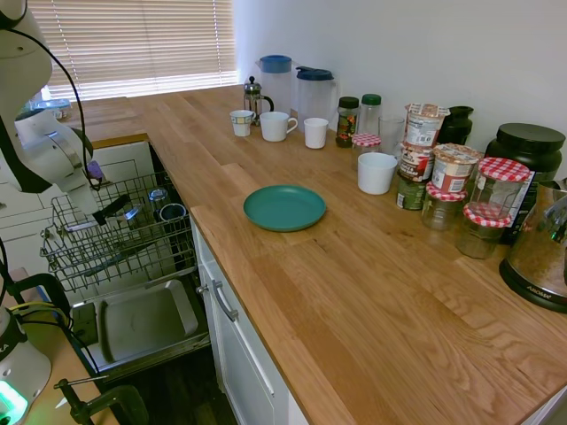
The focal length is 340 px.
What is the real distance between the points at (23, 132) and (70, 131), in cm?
11.0
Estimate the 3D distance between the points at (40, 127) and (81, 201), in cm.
19.4
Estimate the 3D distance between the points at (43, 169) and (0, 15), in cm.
35.6
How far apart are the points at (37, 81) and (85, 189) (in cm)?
30.7
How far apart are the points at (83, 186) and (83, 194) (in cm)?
2.0
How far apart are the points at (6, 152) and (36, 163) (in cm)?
6.1
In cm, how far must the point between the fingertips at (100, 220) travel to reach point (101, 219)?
1.4
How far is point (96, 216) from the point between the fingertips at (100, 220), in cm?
3.0
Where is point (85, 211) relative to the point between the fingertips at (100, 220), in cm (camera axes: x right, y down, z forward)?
3.7, -2.6, -14.2
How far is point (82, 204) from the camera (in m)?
0.875
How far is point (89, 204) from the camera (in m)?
0.883
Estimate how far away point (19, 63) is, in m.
0.584
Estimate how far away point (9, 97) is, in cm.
61.2
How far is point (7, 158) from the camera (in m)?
0.682
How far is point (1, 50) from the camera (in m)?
0.559
